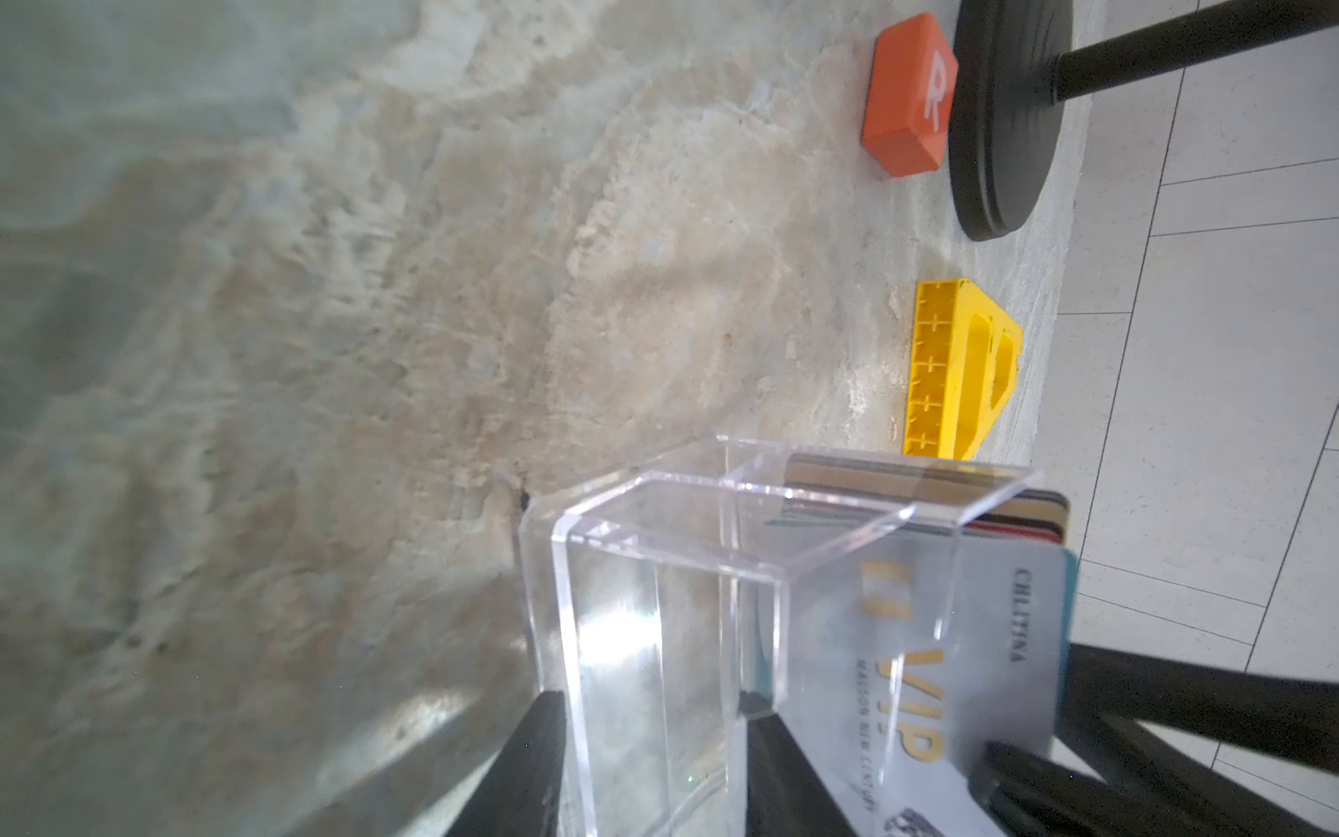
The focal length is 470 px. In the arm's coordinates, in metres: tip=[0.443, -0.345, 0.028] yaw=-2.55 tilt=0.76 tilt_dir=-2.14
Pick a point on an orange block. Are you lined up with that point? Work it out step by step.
Orange block: pixel (913, 79)
Spot straight below the gripper: (603, 677)
Gap right in the picture ~ 0.124 m
Gap up in the picture ~ 0.148 m
Picture right, in the arm's axes = (cos(yaw), sin(yaw)) = (cos(-2.55), sin(-2.55)) = (-0.830, -0.558)
Picture up, in the arm's axes = (-sin(yaw), cos(yaw)) = (0.558, -0.830)
Move = gap right * picture right + gap up * picture up = 0.124 * (-0.830, -0.558) + 0.148 * (0.558, -0.830) = (-0.020, -0.192) m
New position = tip + move = (0.443, -0.345) + (-0.020, -0.192) = (0.423, -0.537) m
Length of the move = sqrt((-0.020)**2 + (-0.192)**2) = 0.193 m
Lined up (within 0.02 m)? 0.193 >= 0.02, so no
